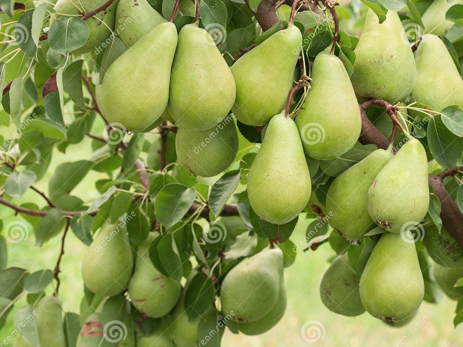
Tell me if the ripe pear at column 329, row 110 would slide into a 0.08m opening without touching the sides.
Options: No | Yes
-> Yes
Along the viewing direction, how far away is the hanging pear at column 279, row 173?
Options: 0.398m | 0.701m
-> 0.701m
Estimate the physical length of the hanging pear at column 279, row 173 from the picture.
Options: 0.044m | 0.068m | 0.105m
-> 0.105m
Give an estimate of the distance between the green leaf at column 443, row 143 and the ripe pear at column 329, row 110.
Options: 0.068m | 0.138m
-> 0.138m
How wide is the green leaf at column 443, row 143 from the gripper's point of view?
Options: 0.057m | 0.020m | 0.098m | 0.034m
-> 0.034m
